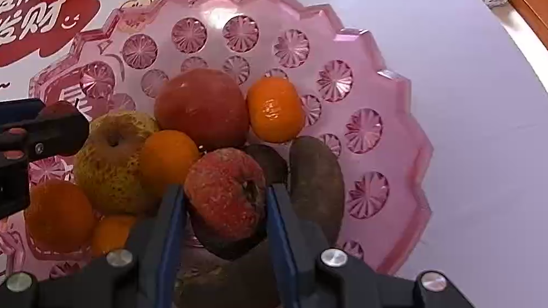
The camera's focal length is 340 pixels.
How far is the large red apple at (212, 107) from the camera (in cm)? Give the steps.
Real span ≈ 6.1 cm
Opposite edges: (154, 114), (247, 104)
Span in pixels = √((247 - 154)² + (114 - 104)²) = 94 px
Distance from the camera = focal length × real span / span in pixels = 340 × 6.1 / 94 = 22.1 cm
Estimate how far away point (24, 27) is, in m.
0.41
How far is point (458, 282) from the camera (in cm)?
16.9
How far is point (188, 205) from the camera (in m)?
0.12
